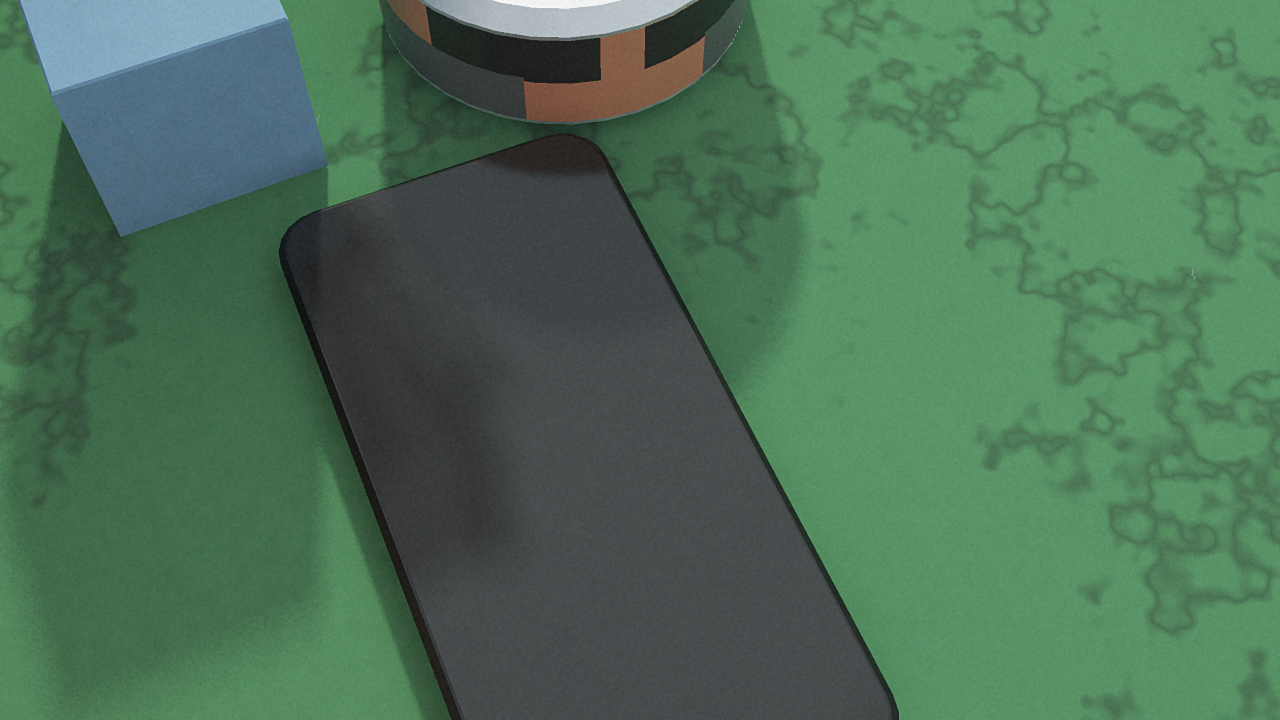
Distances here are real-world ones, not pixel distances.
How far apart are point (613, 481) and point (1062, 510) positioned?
0.279 ft

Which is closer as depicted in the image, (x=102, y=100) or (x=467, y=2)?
(x=102, y=100)

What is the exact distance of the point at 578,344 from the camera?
0.939ft

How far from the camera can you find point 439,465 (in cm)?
27.3

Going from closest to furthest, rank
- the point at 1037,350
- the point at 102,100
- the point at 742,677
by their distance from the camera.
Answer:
the point at 742,677, the point at 102,100, the point at 1037,350

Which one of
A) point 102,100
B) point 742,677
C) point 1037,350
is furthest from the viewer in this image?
point 1037,350

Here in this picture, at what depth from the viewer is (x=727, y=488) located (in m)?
0.271

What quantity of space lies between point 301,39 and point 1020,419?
18.0 cm

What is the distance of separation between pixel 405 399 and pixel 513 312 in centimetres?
2.8

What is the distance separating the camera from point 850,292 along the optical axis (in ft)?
0.995

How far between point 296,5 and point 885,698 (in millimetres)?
205

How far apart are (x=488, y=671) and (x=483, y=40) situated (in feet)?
0.419

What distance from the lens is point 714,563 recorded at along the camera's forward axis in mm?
264

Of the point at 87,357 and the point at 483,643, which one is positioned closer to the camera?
the point at 483,643

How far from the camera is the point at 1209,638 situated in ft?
0.874

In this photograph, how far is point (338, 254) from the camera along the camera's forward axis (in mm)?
296

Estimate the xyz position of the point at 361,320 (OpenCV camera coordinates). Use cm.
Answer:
(-5.4, -0.8, 28.8)

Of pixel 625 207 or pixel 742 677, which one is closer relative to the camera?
pixel 742 677

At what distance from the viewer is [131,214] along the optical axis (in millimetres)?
303

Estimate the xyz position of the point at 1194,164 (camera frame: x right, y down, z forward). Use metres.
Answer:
(0.121, -0.042, 0.321)

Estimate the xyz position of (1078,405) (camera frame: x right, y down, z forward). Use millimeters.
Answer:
(86, 9, 290)

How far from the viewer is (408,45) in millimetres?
321

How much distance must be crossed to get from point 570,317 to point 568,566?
0.172 feet
